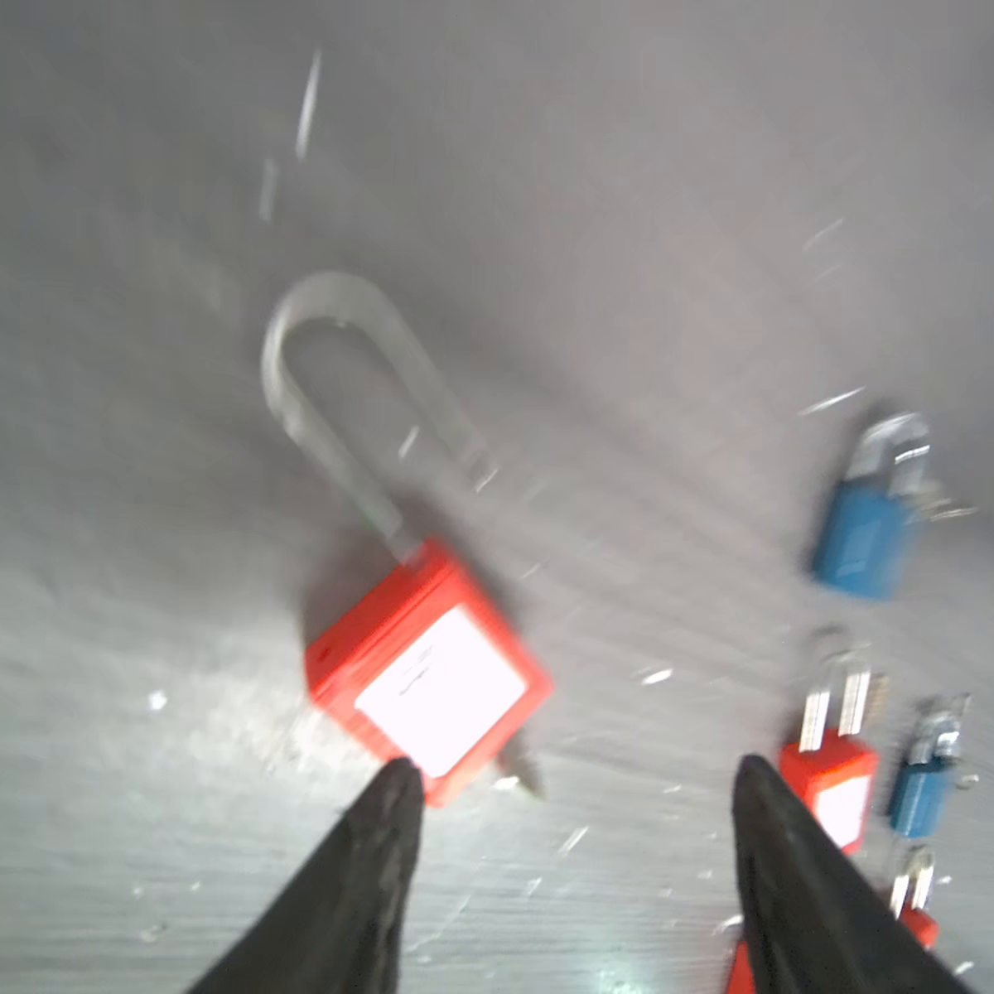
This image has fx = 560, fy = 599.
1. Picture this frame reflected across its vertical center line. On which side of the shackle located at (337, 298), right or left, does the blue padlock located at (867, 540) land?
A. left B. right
A. left
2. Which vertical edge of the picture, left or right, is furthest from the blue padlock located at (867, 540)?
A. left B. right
A. left
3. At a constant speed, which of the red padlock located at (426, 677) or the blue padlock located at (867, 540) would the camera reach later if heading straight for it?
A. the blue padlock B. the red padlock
A. the blue padlock
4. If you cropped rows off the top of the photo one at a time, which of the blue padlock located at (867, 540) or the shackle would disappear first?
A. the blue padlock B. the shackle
B. the shackle
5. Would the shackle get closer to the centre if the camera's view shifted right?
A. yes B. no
B. no
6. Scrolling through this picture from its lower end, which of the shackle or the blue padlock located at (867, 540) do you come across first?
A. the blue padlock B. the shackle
A. the blue padlock
